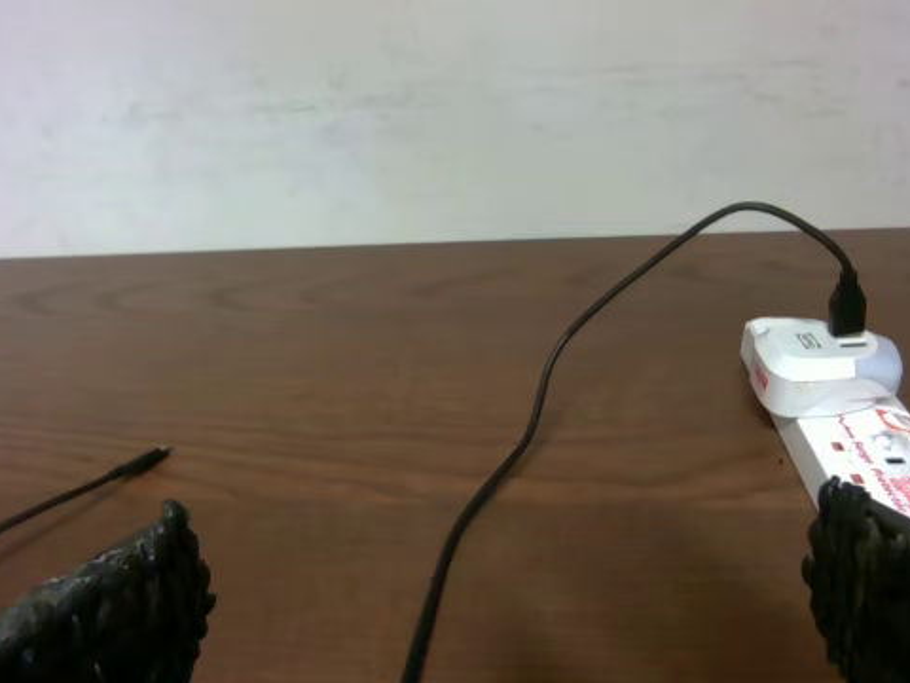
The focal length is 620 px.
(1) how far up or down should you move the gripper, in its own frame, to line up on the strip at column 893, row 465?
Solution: down: 10.2 centimeters
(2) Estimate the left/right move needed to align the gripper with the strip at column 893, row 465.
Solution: right: 18.8 centimeters
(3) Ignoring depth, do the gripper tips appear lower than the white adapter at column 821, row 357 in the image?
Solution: yes
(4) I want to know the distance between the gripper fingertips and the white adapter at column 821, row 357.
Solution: roughly 27.7 centimeters
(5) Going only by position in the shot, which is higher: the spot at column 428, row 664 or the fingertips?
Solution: the fingertips
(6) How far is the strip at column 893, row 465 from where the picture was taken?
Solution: roughly 28.6 centimeters
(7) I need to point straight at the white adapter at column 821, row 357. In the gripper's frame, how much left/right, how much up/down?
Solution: right: 16.8 centimeters, then down: 6.8 centimeters
